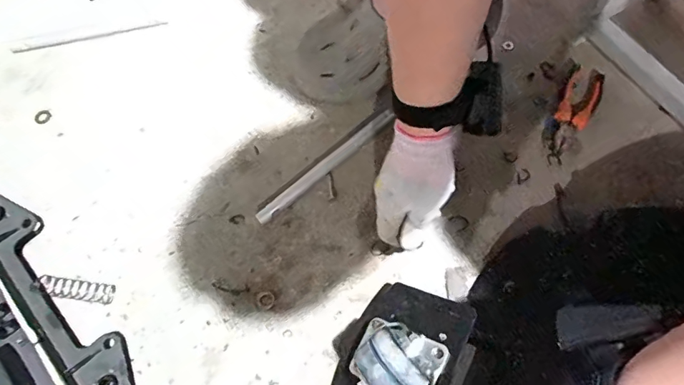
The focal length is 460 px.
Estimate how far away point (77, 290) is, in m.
0.560
